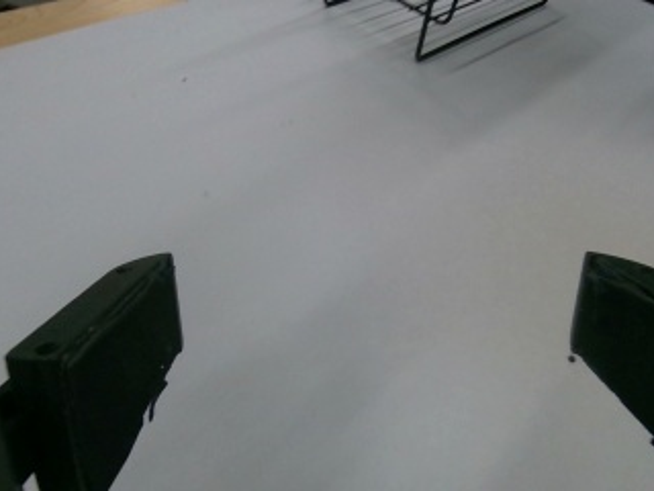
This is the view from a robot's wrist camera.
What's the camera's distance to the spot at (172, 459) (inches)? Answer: 6.2 inches
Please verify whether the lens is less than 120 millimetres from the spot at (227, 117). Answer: no
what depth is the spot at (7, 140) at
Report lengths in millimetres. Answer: 250 millimetres
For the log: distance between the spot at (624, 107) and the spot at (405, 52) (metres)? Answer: 0.168 metres
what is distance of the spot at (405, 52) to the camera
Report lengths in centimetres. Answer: 34.9 centimetres
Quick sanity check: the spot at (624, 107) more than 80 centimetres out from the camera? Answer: no
